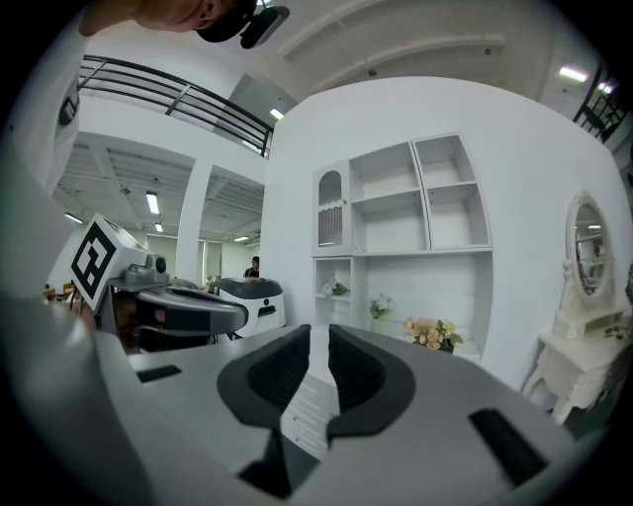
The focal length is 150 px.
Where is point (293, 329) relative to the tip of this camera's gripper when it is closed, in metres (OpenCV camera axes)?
(-0.013, 0.006, -0.003)

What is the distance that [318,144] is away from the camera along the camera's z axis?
141.6 centimetres

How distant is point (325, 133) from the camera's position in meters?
1.369

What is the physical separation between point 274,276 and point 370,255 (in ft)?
4.014

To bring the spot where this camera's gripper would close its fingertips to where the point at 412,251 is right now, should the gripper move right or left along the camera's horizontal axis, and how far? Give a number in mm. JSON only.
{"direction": "right", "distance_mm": 453}

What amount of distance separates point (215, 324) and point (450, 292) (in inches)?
41.47

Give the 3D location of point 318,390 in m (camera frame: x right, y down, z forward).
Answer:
(-0.003, 0.547, 0.459)

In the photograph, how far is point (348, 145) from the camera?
1185mm

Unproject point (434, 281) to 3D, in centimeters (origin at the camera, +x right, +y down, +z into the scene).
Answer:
(68.7, 17.8, 75.8)

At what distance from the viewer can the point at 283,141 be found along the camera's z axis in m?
1.885

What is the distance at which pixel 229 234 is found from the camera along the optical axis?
5.636 meters

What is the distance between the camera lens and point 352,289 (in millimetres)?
825

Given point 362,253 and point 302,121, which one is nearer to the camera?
point 362,253

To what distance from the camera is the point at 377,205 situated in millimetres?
877

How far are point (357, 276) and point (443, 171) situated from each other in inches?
35.34

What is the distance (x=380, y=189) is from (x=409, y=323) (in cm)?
90.0

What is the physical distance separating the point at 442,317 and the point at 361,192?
995mm

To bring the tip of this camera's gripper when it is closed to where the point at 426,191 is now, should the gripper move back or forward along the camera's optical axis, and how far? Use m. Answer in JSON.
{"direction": "forward", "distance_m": 0.511}

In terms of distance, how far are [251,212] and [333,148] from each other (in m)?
3.035

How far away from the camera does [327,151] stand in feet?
4.361

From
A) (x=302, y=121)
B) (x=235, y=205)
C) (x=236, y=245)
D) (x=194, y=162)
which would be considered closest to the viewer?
(x=194, y=162)

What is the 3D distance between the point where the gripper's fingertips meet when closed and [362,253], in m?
0.747

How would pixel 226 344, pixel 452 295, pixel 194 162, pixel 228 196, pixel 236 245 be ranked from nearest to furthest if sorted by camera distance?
pixel 226 344 < pixel 452 295 < pixel 194 162 < pixel 228 196 < pixel 236 245

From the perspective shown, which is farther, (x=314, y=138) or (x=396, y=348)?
(x=314, y=138)

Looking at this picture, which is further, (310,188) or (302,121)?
(302,121)

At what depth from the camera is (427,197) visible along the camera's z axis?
61.5 cm

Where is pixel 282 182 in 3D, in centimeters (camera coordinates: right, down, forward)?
(-47.0, -86.9, 174.8)
